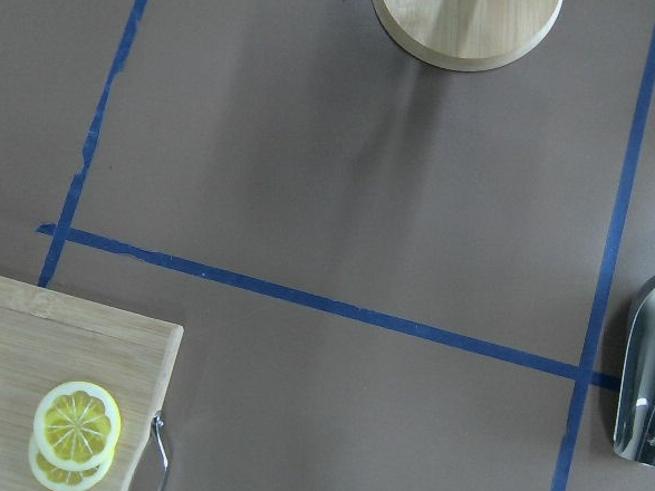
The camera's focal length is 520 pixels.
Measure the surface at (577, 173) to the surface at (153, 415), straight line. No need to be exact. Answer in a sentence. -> That's roughly 359 mm.
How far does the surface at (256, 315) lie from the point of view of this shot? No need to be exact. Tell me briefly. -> Approximately 381 mm.
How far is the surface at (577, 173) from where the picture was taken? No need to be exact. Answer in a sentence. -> Its depth is about 394 mm.
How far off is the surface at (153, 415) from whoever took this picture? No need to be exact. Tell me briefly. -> Roughly 362 mm.
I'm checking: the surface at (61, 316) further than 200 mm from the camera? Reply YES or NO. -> YES
